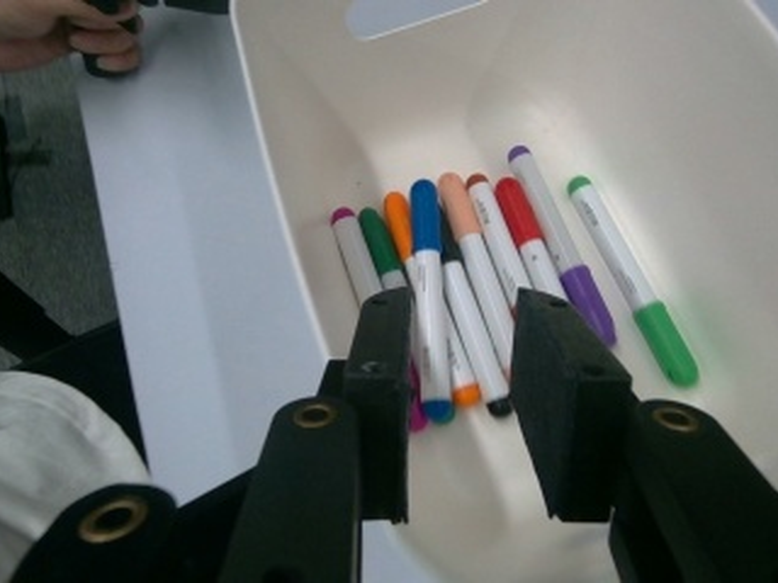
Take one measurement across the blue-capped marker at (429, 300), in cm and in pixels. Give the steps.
True span ~ 13.6 cm
Endpoints: (421, 180), (438, 420)
Apparent span = sqrt((438 - 421)**2 + (420 - 180)**2) = 241 px
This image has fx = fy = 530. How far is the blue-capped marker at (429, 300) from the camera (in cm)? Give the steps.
Depth = focal length * true span / apparent span = 530 * 13.6 / 241 = 29.9 cm
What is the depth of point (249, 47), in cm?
21.0
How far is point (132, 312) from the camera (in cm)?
32.6
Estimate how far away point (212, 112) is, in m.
0.38
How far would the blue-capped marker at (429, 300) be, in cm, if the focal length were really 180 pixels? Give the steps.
Depth = focal length * true span / apparent span = 180 * 13.6 / 241 = 10.2 cm
